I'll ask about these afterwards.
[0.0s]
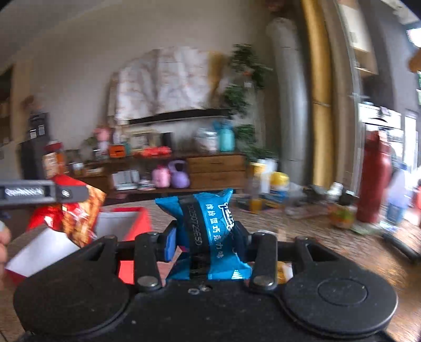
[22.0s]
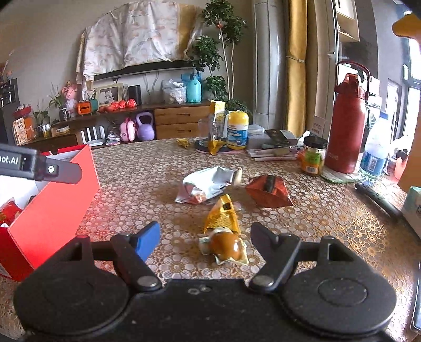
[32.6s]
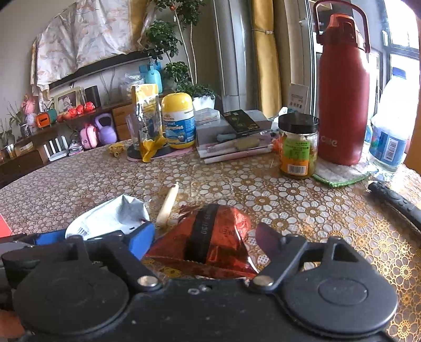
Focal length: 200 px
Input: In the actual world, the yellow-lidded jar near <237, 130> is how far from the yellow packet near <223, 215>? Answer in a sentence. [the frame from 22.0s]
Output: The estimated distance from the yellow packet near <223, 215> to the yellow-lidded jar near <237, 130> is 332mm.
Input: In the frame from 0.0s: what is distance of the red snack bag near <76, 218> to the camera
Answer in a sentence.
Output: The scene depth at the red snack bag near <76, 218> is 187mm.
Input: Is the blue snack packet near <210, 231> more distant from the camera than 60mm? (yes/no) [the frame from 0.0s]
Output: yes
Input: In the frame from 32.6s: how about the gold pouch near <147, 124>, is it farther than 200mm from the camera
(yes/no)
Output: yes
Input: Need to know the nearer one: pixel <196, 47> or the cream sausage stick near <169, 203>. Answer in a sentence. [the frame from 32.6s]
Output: Of pixel <196, 47> and the cream sausage stick near <169, 203>, the shallower in depth is the cream sausage stick near <169, 203>.
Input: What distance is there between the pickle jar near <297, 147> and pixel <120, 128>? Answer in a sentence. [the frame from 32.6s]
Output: Measured in 3D, the distance from the pickle jar near <297, 147> to pixel <120, 128> is 1448mm.
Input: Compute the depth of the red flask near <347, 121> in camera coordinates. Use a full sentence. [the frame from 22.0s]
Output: The distance between the camera and the red flask near <347, 121> comes out to 383mm.
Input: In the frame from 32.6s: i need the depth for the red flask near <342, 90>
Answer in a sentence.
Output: Relative to the camera, the red flask near <342, 90> sits at a depth of 230mm.
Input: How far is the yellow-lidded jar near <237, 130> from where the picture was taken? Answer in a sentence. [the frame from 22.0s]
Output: The range from the camera to the yellow-lidded jar near <237, 130> is 535mm.
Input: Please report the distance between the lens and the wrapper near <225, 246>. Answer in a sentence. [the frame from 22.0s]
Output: The camera sees the wrapper near <225, 246> at a depth of 225mm.
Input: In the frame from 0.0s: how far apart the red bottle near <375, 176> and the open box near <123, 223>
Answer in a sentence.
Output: Measured in 3D, the distance from the red bottle near <375, 176> to the open box near <123, 223> is 669mm.
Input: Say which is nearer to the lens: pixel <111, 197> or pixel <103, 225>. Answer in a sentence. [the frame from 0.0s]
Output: The nearer to the camera, of pixel <111, 197> and pixel <103, 225>, is pixel <103, 225>.
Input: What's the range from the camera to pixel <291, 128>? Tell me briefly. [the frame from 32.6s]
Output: The range from the camera to pixel <291, 128> is 239mm.
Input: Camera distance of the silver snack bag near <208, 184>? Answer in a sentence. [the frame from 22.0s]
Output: Seen from the camera, the silver snack bag near <208, 184> lies at a depth of 371mm.
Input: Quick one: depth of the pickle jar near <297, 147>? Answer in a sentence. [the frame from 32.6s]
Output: From where the picture was taken, the pickle jar near <297, 147> is about 242mm away.
